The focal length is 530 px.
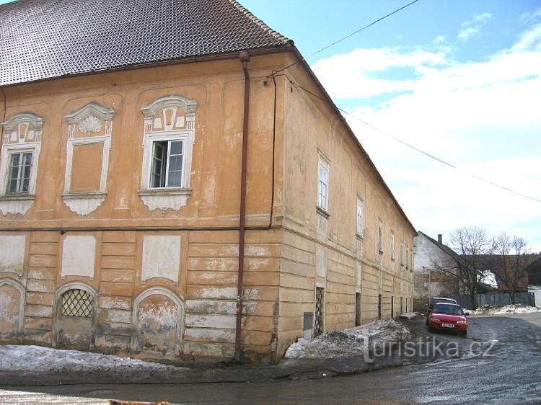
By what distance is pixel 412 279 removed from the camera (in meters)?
41.5

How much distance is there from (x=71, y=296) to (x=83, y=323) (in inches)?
32.3

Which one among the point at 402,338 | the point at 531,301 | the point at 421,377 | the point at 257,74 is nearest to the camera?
the point at 421,377

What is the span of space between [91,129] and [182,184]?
316 centimetres

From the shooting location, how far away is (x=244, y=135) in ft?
40.0

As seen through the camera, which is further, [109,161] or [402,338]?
[402,338]

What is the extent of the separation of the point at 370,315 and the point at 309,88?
479 inches

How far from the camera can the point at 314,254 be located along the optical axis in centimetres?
1436

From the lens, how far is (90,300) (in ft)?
42.6

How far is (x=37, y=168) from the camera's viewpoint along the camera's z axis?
1421 cm

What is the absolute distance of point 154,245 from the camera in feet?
41.2

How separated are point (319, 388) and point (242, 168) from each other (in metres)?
5.18

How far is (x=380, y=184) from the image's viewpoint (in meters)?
25.8

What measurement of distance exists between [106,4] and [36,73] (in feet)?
15.9

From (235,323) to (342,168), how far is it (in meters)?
8.51

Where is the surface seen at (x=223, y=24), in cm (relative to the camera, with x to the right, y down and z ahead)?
(-126, -477, 1408)

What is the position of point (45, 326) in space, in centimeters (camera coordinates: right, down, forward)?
(-563, 310, 1321)

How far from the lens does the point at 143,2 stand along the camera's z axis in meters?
17.4

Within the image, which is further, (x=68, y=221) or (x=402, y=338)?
(x=402, y=338)

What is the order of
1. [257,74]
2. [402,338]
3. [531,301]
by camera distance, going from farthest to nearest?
[531,301] > [402,338] > [257,74]

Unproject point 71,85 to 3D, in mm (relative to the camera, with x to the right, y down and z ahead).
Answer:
(-5325, -3141, 14117)

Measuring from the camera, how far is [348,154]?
19.3 metres

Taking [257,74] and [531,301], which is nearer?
[257,74]
